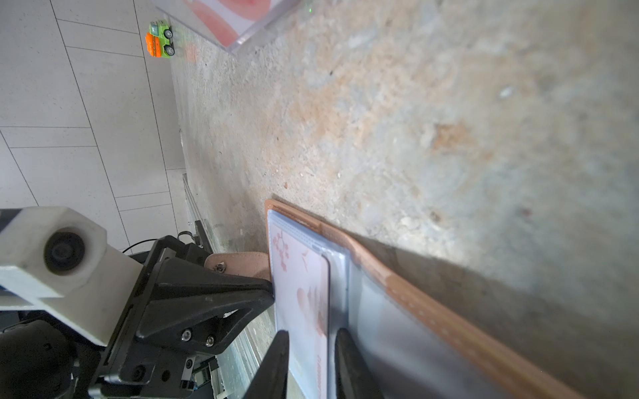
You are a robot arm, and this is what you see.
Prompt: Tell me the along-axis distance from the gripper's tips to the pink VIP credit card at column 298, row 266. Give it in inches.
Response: 1.2

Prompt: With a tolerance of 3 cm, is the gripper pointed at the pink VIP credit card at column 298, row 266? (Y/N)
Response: Y

